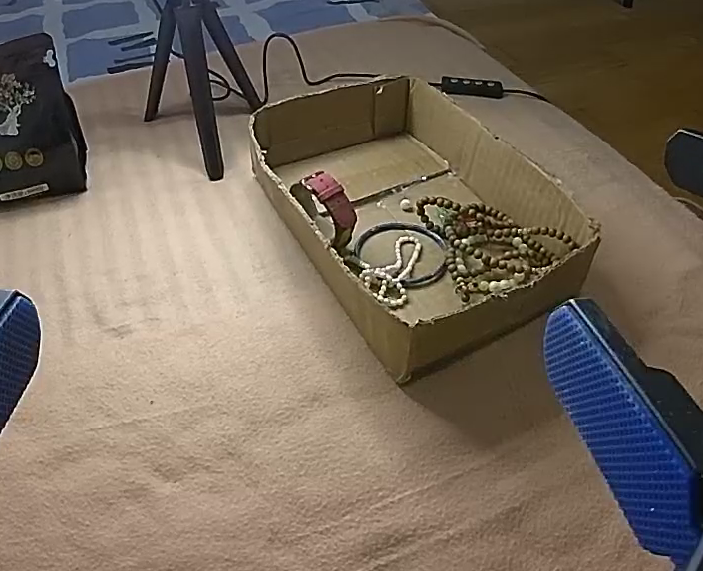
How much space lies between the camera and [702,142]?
163 millimetres

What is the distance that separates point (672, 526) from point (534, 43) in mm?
1619

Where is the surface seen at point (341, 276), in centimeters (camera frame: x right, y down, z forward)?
(-0.6, -0.6, 38.9)

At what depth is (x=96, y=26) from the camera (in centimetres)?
79.3

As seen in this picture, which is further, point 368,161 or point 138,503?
point 368,161

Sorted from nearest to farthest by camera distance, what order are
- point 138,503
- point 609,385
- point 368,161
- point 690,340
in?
point 609,385 < point 138,503 < point 690,340 < point 368,161

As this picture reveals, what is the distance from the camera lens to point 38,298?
1.372 ft

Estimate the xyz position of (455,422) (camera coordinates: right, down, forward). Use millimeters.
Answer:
(64, 86, 371)

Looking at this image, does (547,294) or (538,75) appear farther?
(538,75)

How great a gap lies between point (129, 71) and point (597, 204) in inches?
22.25

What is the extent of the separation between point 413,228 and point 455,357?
123mm

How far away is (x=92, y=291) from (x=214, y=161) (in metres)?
0.173

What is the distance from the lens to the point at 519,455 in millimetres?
353

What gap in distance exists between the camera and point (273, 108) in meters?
0.498

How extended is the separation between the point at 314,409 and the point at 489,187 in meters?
0.239

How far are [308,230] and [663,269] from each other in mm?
289

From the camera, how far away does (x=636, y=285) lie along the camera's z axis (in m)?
0.447

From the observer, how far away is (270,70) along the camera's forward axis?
2.181 feet

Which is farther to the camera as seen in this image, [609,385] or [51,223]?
[51,223]

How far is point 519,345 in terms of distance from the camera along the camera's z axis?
0.410 meters

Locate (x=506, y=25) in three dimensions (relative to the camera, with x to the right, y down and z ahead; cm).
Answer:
(44.6, -70.0, 156.3)

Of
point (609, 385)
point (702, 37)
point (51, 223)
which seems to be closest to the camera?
point (609, 385)

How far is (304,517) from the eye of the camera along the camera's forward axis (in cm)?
32.5
